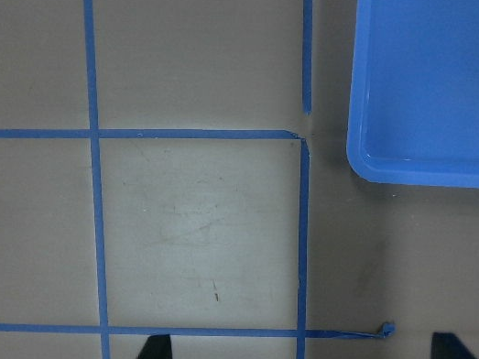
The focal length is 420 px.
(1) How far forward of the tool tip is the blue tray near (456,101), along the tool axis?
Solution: Around 32.5 cm
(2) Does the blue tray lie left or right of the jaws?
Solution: Right
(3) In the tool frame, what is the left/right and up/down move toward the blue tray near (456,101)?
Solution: Right: 19.0 cm / up: 11.5 cm
